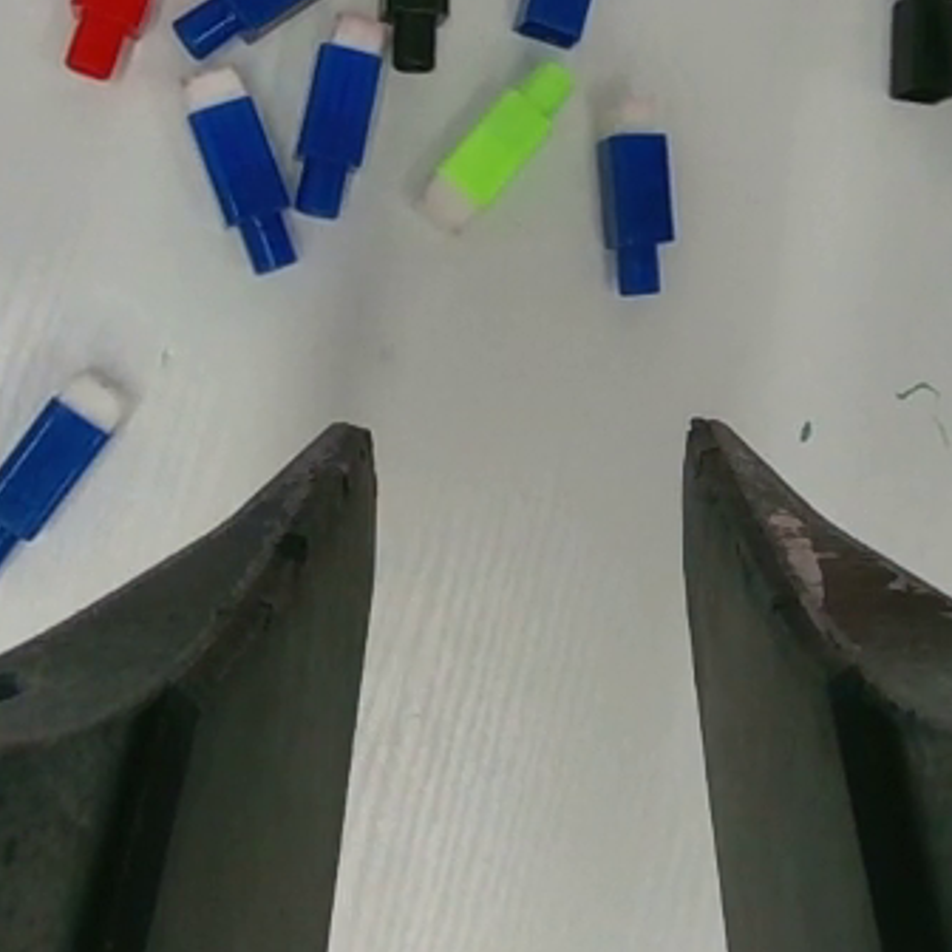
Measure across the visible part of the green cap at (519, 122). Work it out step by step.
Real size ≈ 3.5 cm
Opposite edges: (461, 191), (566, 68)
Apparent size = √((566 − 461)² + (191 − 68)²) = 162 px
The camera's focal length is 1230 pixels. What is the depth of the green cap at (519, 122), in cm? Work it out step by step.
Distance = focal length × real size ÷ apparent size = 1230 × 3.5 ÷ 162 = 26.6 cm
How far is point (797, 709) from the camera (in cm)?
8.2
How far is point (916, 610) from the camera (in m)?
0.090
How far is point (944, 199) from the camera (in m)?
0.291
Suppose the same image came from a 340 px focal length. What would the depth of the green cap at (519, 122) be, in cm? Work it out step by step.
Distance = focal length × real size ÷ apparent size = 340 × 3.5 ÷ 162 = 7.3 cm
